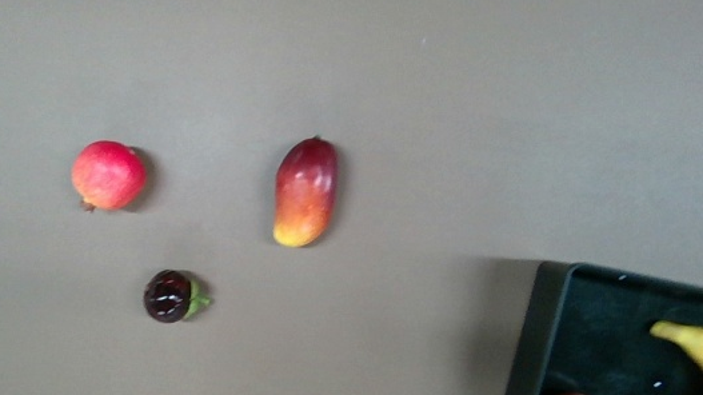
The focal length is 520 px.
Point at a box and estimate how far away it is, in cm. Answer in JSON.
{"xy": [586, 340], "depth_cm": 57.1}
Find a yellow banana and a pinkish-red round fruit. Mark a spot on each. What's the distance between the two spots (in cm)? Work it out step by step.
Yellow banana: at (683, 334), depth ≈ 53.1 cm
Pinkish-red round fruit: at (108, 174), depth ≈ 57.4 cm
Offset across the image ≈ 63.2 cm
Depth offset = 57.4 - 53.1 = 4.3 cm
Straight-line distance = √(offset across the image² + depth offset²) = √(63.2² + 4.3²) = 63.3 cm
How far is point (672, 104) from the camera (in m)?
0.53
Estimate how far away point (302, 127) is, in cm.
59.7
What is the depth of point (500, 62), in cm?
55.7
